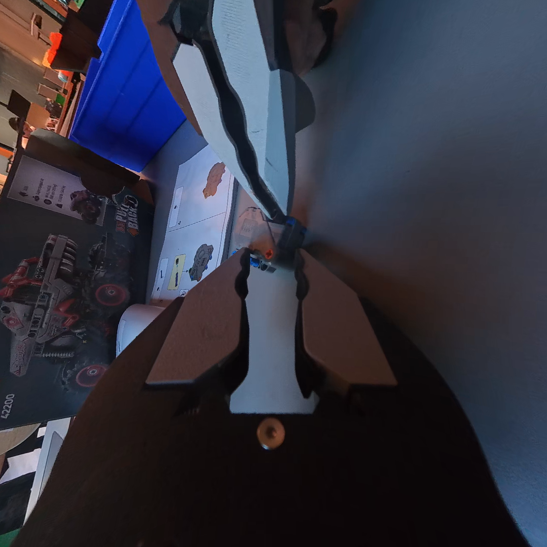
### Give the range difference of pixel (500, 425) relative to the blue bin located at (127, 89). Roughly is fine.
roughly -0.20 m

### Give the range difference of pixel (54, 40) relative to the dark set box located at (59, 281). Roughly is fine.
roughly 3.12 m

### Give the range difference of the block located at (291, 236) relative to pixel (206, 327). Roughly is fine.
roughly 0.06 m

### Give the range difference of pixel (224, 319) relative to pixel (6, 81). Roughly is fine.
roughly -4.06 m

